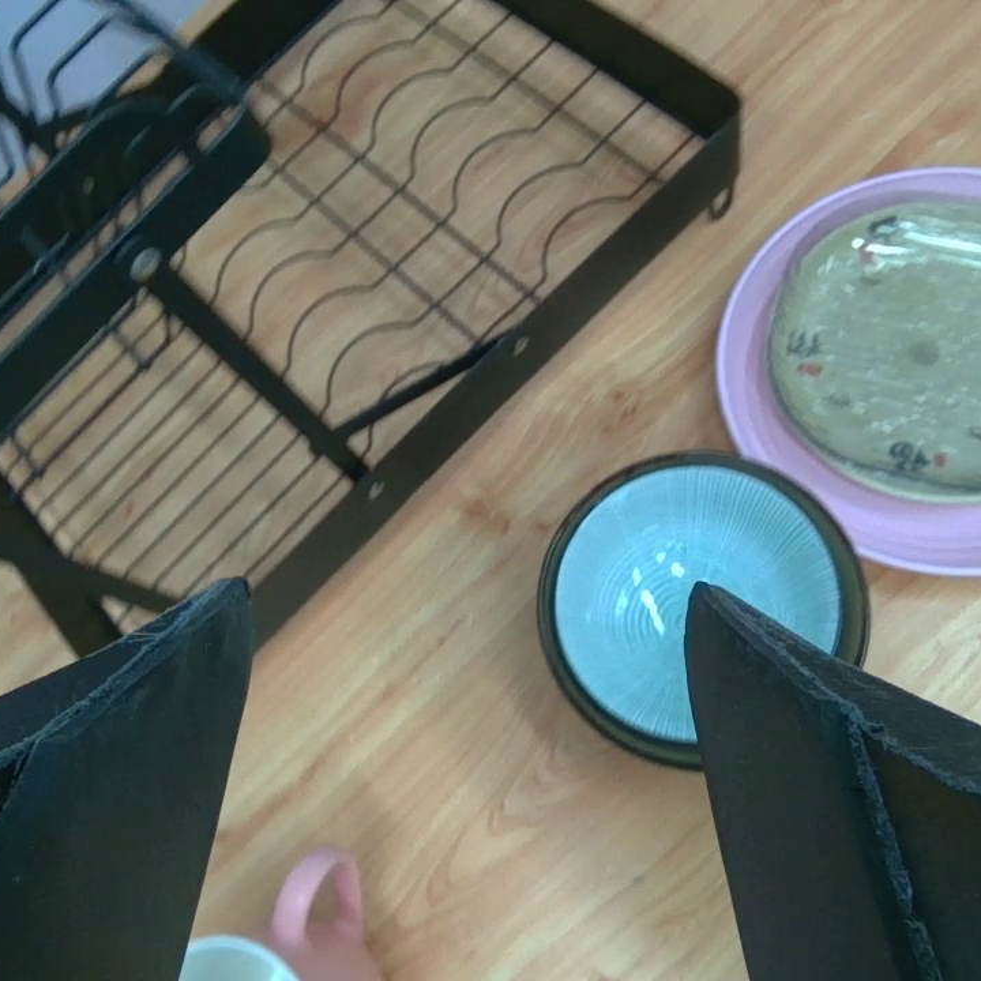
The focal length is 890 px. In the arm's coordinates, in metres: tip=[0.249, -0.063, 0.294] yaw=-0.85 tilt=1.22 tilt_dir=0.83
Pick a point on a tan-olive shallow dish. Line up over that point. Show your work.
Tan-olive shallow dish: at (948, 344)
Where the gripper would land: (622, 722)
Offset right in the image ≈ 0.155 m
Offset up in the image ≈ 0.177 m
Image right, in the arm's axes = (cos(yaw), sin(yaw)) = (cos(-0.85), sin(-0.85)) = (0.660, -0.751)
Image up, in the arm's axes = (-sin(yaw), cos(yaw)) = (0.751, 0.660)
Move = offset right × image right + offset up × image up = 0.155 × (0.660, -0.751) + 0.177 × (0.751, 0.660) = (0.235, 0.000) m
Goal = tip + move = (0.249, -0.063) + (0.235, 0.000) = (0.484, -0.063) m
Length of the move = √(0.235² + 0.000²) = 0.235 m
Already lined up (within 0.02 m)? 0.235 ≥ 0.02, so no
